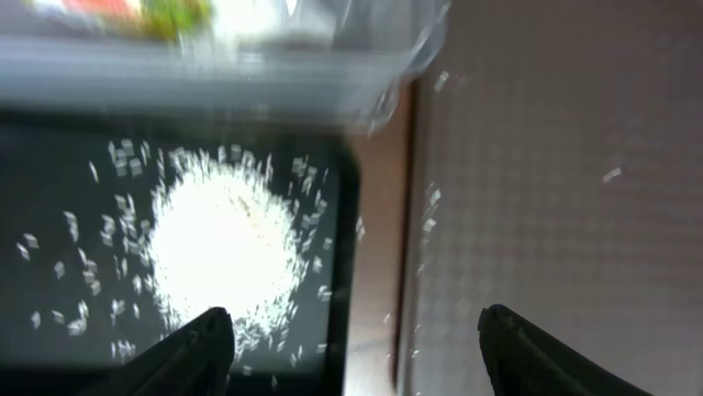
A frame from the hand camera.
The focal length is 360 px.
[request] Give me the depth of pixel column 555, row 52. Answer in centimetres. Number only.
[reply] 29
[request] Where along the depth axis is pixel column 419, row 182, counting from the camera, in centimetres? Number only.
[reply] 27
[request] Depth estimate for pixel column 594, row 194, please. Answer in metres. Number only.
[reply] 0.29
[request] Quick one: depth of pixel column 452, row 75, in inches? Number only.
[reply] 11
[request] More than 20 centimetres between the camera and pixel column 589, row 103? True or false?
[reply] true
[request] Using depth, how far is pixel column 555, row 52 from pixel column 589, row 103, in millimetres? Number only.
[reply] 51
